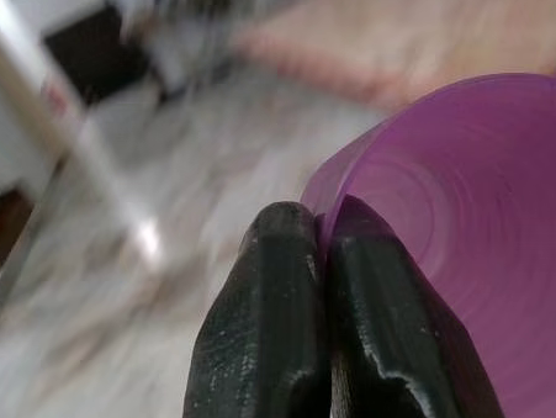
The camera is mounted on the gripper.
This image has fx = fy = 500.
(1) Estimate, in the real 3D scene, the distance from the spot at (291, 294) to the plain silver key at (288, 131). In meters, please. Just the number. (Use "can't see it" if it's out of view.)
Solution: can't see it
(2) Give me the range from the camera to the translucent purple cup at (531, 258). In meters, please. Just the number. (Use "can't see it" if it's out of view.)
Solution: 0.128
